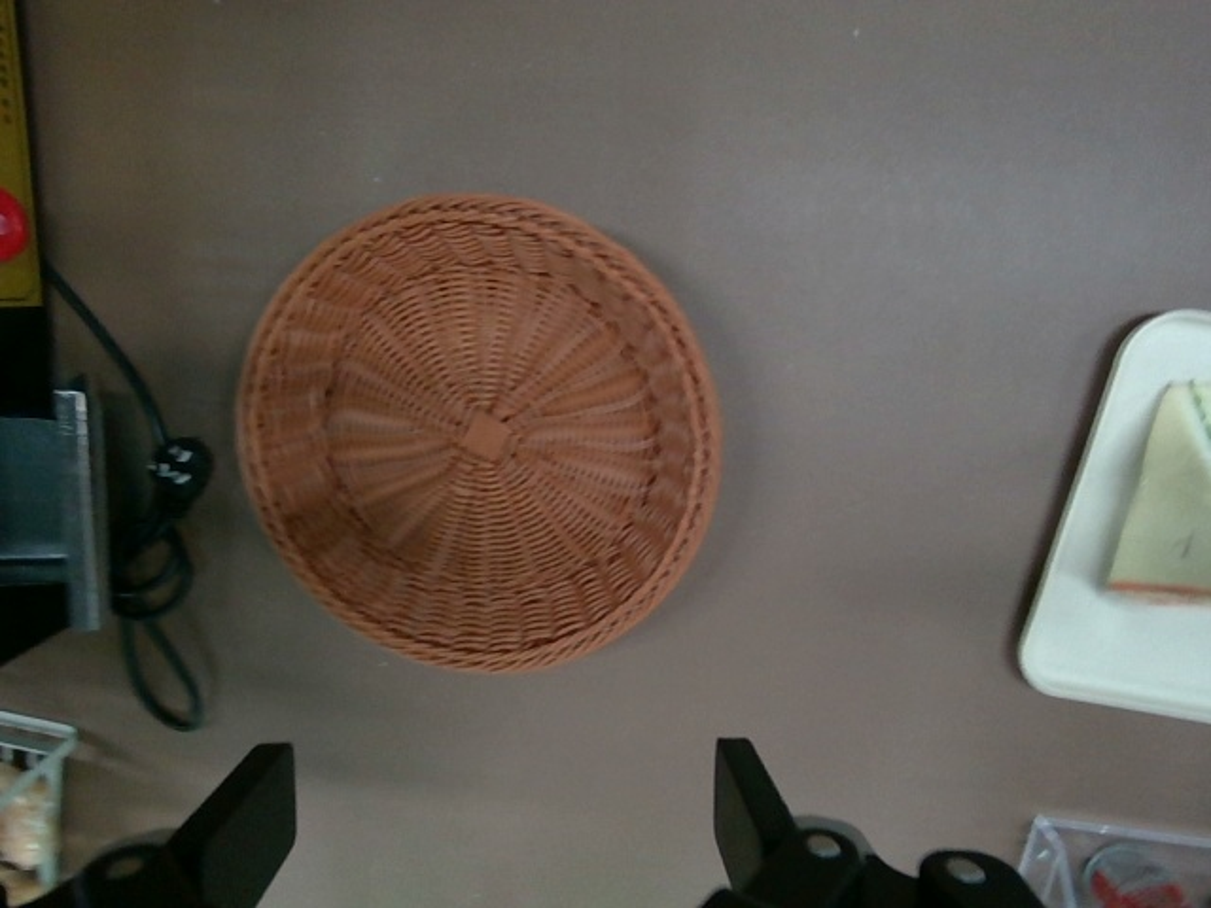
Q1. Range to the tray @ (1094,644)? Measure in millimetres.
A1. Roughly 498 mm.

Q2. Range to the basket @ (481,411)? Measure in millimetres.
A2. Roughly 477 mm.

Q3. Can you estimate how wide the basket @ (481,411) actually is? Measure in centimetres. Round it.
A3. 29 cm

